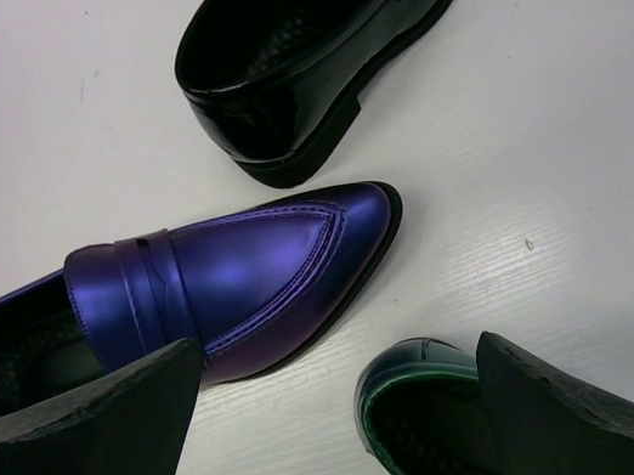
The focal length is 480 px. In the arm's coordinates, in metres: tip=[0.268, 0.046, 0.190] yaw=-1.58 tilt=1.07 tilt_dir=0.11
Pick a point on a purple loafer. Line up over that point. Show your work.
Purple loafer: at (230, 275)
Going straight down, the gripper lands at: (384, 356)
Offset right in the picture: about -0.090 m
Offset up in the picture: about 0.048 m
Picture right, in the arm's axes = (cos(yaw), sin(yaw)) = (cos(-1.58), sin(-1.58)) = (-0.009, -1.000)
Picture up, in the arm's axes = (-sin(yaw), cos(yaw)) = (1.000, -0.009)
Move = offset right * picture right + offset up * picture up = -0.090 * (-0.009, -1.000) + 0.048 * (1.000, -0.009) = (0.049, 0.090) m
New position = tip + move = (0.268, 0.046) + (0.049, 0.090) = (0.317, 0.136) m
Length of the move = sqrt(0.049^2 + 0.090^2) = 0.102 m
Lined up before the move (within 0.02 m)? 0.102 >= 0.02, so no
